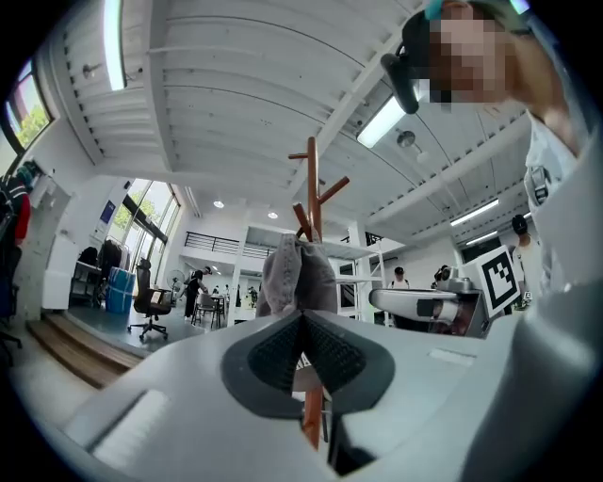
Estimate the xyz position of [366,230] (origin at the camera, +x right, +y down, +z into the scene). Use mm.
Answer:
(1591, -247, 3279)

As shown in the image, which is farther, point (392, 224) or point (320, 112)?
point (392, 224)

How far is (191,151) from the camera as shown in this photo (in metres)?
1.494

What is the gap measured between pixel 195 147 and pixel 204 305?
3.153m

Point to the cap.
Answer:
(296, 273)

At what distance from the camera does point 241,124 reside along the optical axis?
4.199 feet

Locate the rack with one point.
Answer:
(314, 189)

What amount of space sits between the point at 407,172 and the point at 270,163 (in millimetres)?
2058

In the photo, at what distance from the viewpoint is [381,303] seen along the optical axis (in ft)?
0.520

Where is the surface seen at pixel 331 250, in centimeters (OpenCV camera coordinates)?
(44.1, 15.8, 208.6)

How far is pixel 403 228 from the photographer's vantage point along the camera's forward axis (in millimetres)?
3380

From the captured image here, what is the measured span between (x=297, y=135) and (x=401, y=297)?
185.4 centimetres

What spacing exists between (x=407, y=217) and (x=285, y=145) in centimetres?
306.9

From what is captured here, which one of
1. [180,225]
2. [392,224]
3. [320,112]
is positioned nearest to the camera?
[320,112]

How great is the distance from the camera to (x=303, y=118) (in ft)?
4.098

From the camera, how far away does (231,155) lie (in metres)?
1.671

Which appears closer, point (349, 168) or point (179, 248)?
point (349, 168)

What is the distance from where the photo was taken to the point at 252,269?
1.229 metres

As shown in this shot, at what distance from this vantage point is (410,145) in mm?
1049
